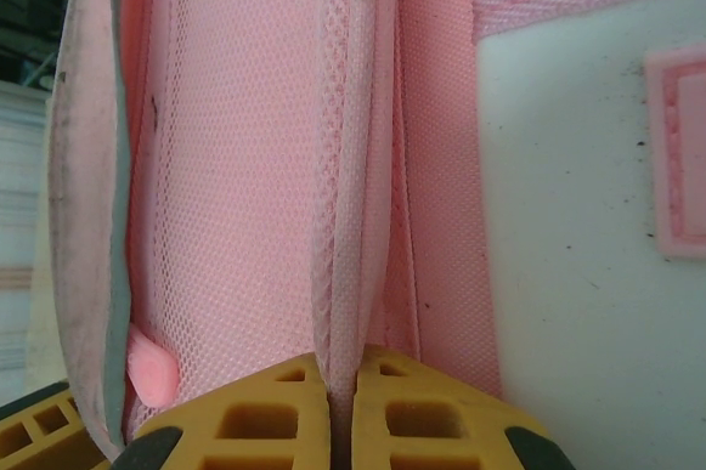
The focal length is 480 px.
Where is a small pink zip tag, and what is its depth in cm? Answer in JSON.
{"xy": [153, 372], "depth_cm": 12.6}
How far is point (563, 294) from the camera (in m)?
0.08
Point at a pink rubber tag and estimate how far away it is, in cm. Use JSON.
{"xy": [690, 78], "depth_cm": 6.7}
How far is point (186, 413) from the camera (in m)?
0.07
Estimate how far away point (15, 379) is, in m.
0.63
